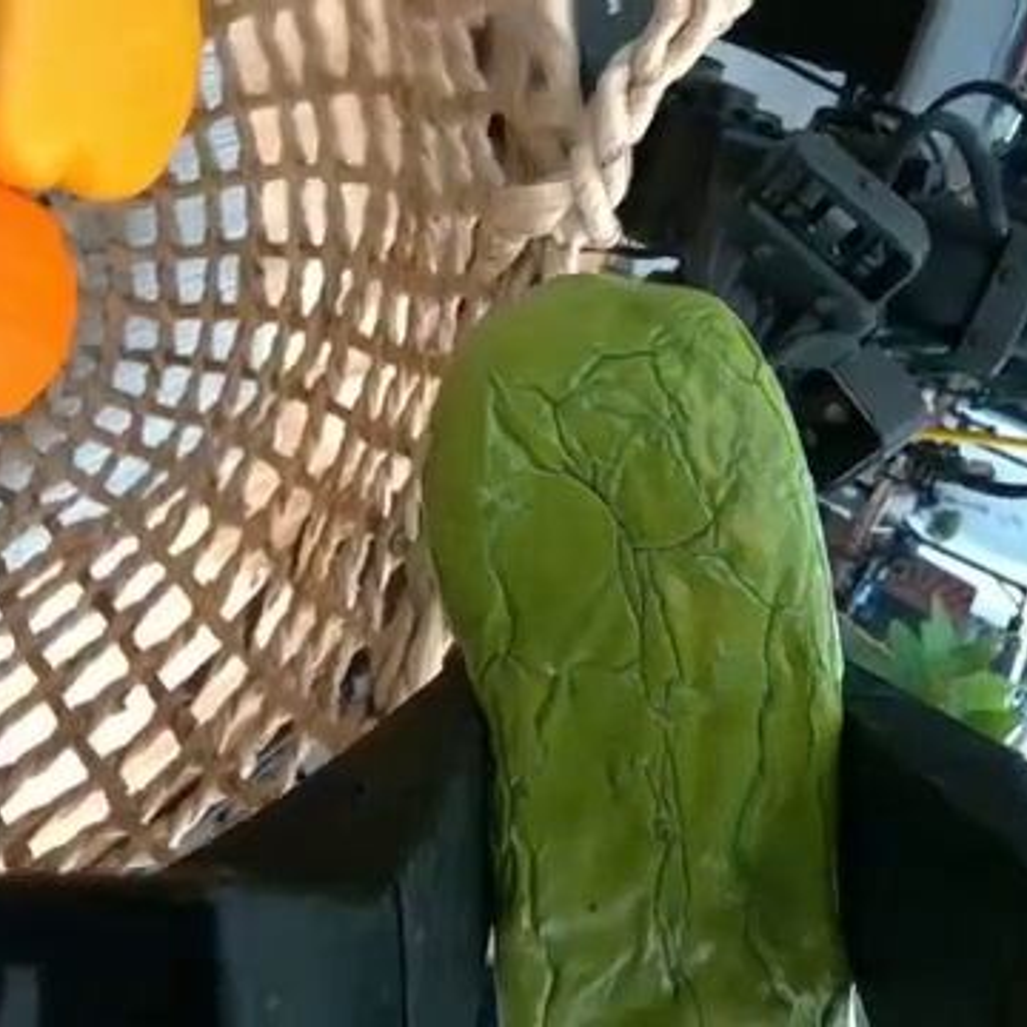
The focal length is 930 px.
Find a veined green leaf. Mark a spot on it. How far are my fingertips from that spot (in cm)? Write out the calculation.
Where the fingertips would meet: pixel (662, 677), depth: about 10.9 cm
Veined green leaf: pixel (649, 617), depth: about 8.7 cm
Forward = object depth - fingertip depth = 8.7 - 10.9 = -2.2 cm
Right of the fingertips: about -0.3 cm
Down from the fingertips: about -0.9 cm
Straight-line distance = sqrt(forward^2 + right^2 + down^2) = sqrt((-2.2)^2 + (-0.3)^2 + (-0.9)^2) = 2.4 cm
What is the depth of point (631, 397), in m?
0.09
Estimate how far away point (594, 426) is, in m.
0.09
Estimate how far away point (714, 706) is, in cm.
8.6
